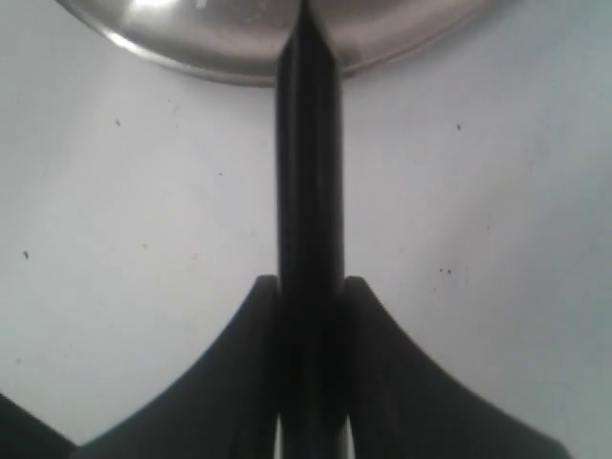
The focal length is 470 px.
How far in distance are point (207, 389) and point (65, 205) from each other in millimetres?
184

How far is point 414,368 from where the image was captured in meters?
0.075

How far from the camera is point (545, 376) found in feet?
0.679

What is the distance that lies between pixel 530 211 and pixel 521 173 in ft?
0.054

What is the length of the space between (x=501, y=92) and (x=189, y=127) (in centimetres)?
13.2

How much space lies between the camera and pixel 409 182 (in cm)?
20.1

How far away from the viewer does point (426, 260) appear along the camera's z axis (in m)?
0.206

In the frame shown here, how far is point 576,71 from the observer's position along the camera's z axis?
18.5cm

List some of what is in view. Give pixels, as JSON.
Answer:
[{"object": "narrow silver blade", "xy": [309, 143]}]

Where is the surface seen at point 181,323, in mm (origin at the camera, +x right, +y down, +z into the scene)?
(-59, 55, 227)

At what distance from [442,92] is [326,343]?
13.1cm

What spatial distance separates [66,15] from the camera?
20.8cm

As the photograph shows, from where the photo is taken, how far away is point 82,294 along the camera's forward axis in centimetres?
23.1

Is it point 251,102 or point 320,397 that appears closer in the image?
point 320,397

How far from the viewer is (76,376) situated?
9.46 inches

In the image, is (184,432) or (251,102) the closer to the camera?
(184,432)

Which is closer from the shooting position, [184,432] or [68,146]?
[184,432]

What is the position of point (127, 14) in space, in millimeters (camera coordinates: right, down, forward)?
(-74, -82, 200)
